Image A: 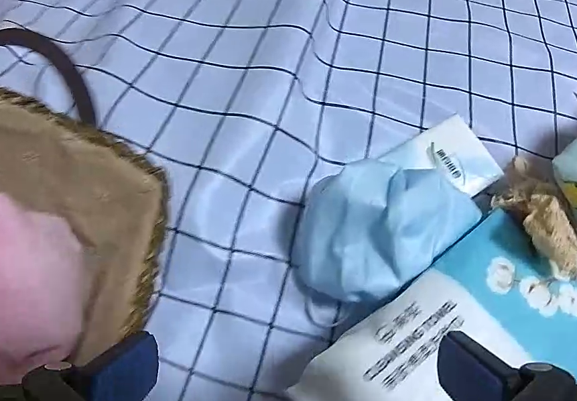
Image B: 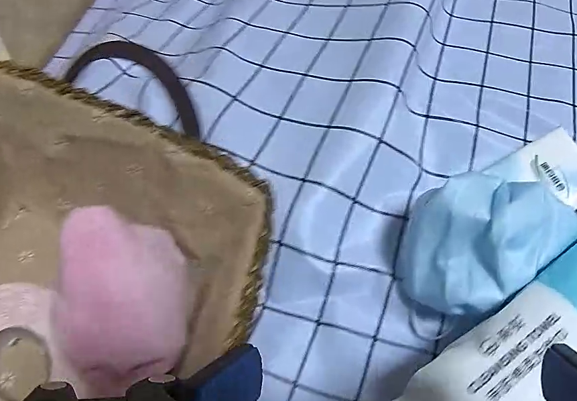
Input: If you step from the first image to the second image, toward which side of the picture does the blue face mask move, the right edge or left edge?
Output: right edge
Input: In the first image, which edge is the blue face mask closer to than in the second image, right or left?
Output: left
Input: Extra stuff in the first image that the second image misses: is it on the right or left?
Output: right
